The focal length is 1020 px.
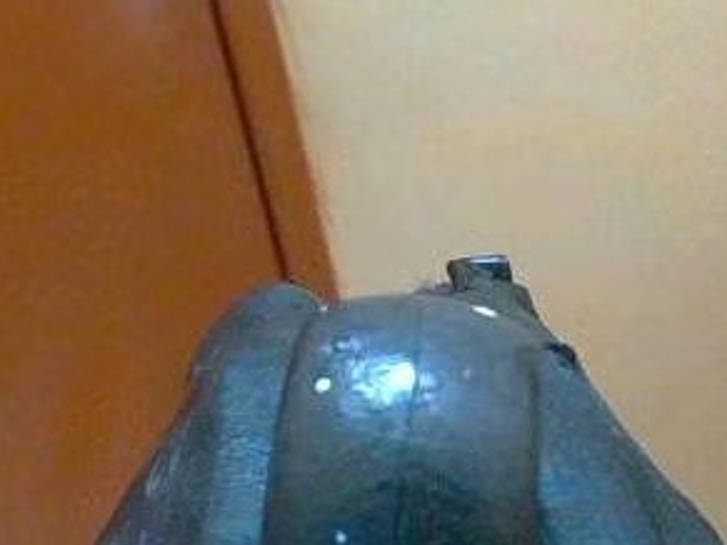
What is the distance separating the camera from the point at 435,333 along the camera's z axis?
0.065 metres

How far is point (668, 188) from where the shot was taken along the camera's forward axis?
727 millimetres

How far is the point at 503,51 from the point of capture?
672 millimetres

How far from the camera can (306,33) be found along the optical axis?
2.169 feet

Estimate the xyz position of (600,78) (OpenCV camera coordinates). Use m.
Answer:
(0.158, -0.130, 0.685)

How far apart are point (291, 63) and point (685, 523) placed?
62.6cm

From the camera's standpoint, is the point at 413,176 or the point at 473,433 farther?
the point at 413,176

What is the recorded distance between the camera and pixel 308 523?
58 mm

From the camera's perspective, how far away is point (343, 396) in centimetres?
6.1

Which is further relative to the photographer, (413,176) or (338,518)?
(413,176)

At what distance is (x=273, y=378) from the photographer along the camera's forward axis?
2.82 inches

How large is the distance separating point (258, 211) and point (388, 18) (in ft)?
0.538

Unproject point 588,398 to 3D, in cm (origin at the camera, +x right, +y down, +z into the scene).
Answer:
(1.6, 0.9, 7.5)

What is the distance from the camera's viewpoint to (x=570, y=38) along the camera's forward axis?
67.1 centimetres

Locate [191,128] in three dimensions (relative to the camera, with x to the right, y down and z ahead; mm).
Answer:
(-119, -99, 687)

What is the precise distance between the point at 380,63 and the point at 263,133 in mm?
93

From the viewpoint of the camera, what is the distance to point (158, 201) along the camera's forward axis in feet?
2.338

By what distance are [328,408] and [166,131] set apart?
64.8 cm
